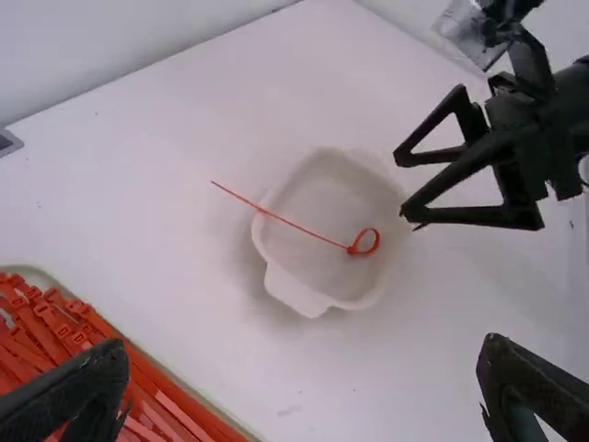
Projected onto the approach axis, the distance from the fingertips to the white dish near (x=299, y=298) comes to 17.1 centimeters.
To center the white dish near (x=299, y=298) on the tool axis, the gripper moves 0.3 centimeters to the left and 11.4 centimeters down.
